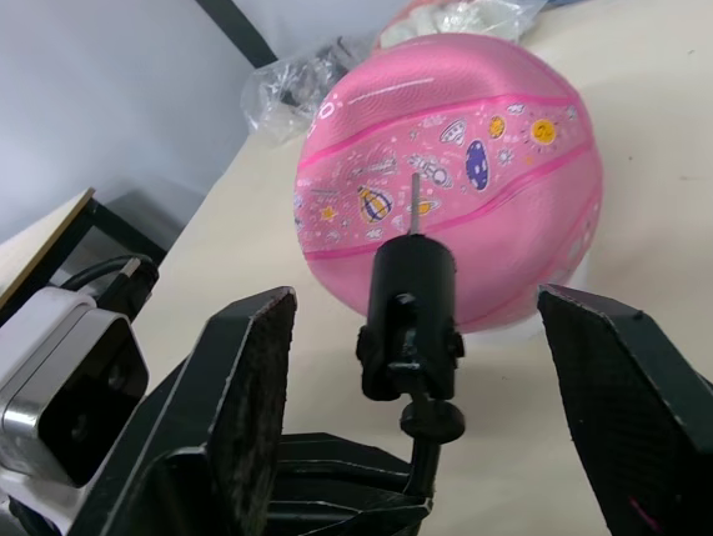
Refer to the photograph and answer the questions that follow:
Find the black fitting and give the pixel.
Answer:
[412,306]

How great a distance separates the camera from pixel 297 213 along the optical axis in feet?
0.930

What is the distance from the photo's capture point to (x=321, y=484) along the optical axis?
139 mm

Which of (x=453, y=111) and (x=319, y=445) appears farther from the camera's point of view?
(x=453, y=111)

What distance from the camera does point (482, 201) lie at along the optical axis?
0.774ft

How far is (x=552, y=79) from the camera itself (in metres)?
0.226

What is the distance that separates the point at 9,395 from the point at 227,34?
1050mm

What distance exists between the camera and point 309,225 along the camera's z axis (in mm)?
281

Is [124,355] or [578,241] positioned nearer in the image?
[124,355]

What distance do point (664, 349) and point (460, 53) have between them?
0.670ft

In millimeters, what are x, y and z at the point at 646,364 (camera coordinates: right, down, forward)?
(39, 13, 65)

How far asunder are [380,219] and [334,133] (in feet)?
0.171

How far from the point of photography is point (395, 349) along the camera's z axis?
0.094 meters

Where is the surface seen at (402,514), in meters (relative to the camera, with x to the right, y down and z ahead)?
(0.012, 0.065, 0.128)

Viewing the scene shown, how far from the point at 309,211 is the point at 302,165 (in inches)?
1.02

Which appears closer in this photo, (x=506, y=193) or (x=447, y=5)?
(x=506, y=193)

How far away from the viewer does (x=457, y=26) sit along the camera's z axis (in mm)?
495

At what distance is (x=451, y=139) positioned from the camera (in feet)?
0.803
